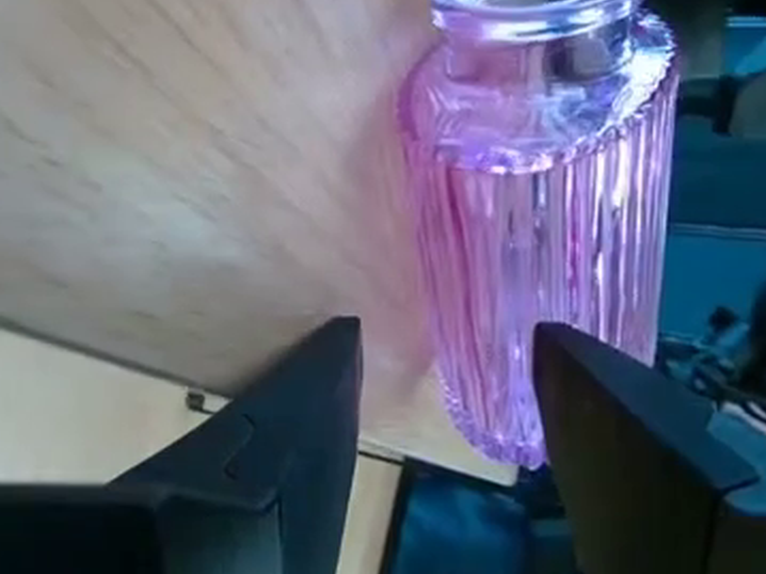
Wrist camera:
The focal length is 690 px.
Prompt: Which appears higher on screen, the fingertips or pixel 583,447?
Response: the fingertips

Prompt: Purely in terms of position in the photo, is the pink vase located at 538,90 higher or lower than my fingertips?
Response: higher

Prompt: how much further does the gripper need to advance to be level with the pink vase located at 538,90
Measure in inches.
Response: roughly 0.3 inches

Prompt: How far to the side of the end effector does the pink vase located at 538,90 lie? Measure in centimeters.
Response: right by 1.3 centimeters

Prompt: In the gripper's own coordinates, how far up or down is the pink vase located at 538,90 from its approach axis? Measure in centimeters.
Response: up by 3.9 centimeters

